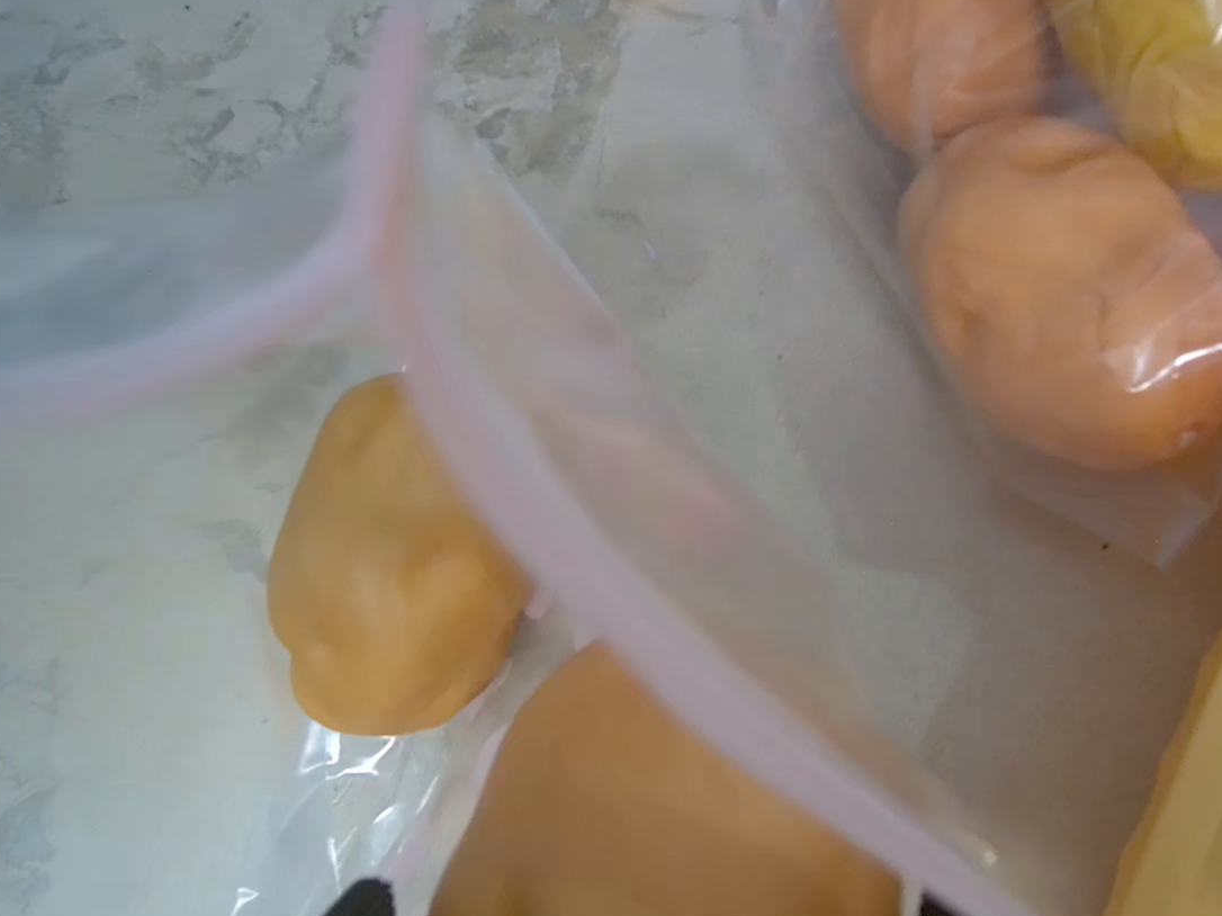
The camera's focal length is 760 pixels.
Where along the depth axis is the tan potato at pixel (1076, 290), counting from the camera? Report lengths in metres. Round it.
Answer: 0.16 metres
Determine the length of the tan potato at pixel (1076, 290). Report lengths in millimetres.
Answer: 87 millimetres
